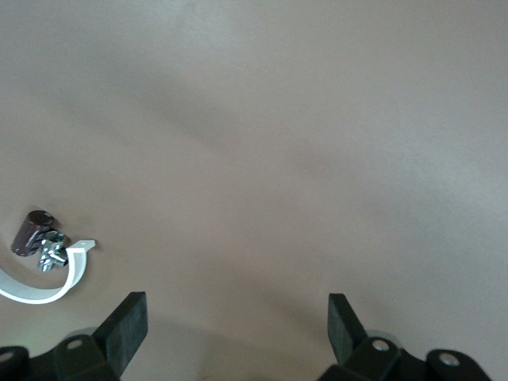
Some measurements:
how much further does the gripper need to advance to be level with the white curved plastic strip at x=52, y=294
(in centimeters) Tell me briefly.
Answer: Close to 26.2 cm.
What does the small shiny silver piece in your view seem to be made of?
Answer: Metal
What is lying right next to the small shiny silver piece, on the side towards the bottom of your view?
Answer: A white curved strip
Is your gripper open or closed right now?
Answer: Open
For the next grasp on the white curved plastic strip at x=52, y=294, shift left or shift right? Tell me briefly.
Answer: Left for the white curved plastic strip at x=52, y=294.
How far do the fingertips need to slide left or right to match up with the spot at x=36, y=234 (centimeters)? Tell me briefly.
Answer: From here, 27.7 cm left.
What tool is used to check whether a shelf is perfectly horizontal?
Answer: A spirit level
